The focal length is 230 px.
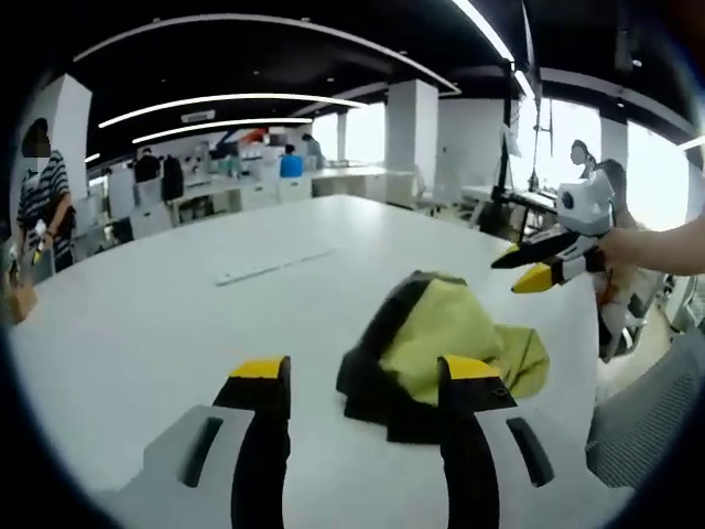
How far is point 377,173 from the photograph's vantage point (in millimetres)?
3047

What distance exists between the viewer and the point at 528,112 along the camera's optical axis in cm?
269.0

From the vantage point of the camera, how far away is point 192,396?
170mm

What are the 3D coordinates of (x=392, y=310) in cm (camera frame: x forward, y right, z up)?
(22.6, 3.0, -4.9)

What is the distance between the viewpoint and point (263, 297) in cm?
35.5

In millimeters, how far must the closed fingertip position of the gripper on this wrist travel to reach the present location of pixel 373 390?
94

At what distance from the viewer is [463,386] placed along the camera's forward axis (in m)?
0.078

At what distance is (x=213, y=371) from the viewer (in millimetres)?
208

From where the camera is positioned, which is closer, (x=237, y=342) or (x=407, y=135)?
(x=237, y=342)

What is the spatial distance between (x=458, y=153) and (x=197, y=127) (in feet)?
20.026

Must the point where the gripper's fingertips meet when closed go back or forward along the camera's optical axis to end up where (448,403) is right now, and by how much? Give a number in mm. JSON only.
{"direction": "back", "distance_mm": 52}

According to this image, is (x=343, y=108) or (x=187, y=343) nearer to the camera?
(x=187, y=343)

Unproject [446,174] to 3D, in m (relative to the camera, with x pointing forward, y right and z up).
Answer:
(4.277, 1.693, 1.729)

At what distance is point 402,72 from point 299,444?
4829mm

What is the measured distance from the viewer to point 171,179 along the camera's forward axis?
1481mm

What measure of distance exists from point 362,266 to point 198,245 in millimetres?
481

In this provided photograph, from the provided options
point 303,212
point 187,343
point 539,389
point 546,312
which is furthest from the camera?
point 303,212

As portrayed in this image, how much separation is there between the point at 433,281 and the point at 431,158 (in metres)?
4.411

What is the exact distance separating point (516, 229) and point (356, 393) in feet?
8.034

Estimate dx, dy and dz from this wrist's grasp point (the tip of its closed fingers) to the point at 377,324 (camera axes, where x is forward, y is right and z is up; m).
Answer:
(0.092, 0.017, -0.010)

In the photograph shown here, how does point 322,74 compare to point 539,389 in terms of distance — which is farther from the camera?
point 322,74

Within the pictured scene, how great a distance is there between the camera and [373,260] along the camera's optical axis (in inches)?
19.44

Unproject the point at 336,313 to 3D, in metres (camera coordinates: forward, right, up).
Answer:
(0.328, -0.037, -0.076)

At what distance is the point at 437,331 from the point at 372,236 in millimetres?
439

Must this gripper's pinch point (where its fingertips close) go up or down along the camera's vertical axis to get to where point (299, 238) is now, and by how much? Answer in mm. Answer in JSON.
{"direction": "up", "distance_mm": 108}

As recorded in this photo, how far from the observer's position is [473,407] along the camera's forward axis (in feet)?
0.211

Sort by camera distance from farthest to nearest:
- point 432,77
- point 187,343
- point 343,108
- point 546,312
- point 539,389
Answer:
point 343,108 → point 432,77 → point 546,312 → point 187,343 → point 539,389
